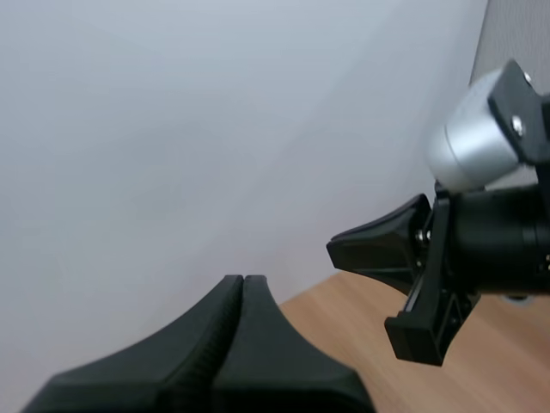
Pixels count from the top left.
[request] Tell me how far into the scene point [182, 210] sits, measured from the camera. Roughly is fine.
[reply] 44 cm
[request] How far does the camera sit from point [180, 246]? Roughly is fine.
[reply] 47 cm
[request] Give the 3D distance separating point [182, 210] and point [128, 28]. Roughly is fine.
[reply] 22 cm
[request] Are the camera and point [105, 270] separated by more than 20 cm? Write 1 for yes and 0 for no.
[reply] 1
